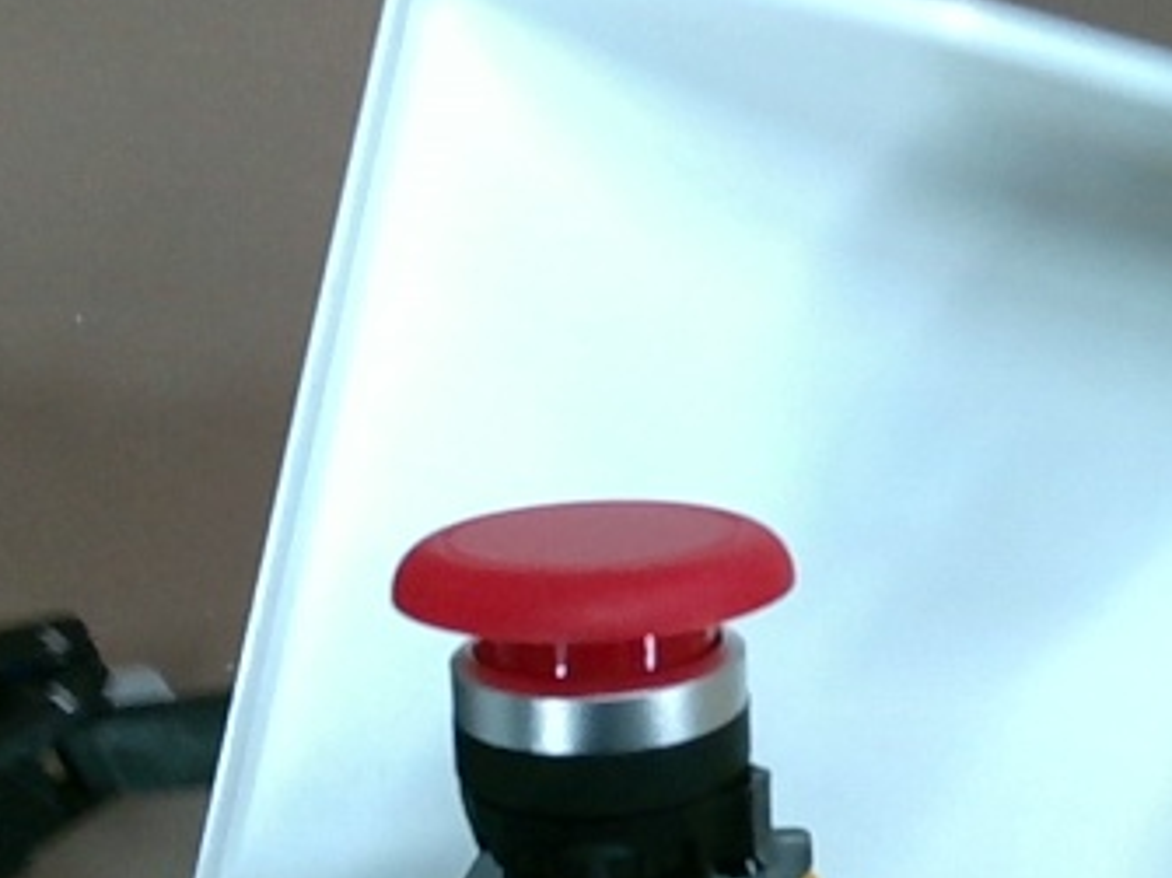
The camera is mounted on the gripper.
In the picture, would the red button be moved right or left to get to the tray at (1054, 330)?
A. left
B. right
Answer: B
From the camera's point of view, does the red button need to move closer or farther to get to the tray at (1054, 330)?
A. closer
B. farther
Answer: B
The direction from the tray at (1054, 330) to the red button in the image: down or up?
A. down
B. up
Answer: A
